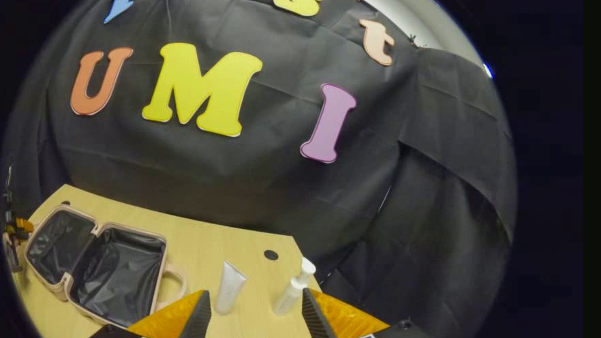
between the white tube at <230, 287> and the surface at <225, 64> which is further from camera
The surface at <225, 64>.

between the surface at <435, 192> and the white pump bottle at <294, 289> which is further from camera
The surface at <435, 192>.

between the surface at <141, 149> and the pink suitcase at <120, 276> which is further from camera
The surface at <141, 149>.

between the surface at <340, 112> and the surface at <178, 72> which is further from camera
The surface at <340, 112>.

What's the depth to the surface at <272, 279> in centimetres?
61.9 cm.

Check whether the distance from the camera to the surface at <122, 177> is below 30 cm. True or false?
False.

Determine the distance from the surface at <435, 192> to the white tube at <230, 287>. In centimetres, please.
91.9 cm.

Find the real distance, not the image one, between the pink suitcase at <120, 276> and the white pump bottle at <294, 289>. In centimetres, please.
41.7 cm.

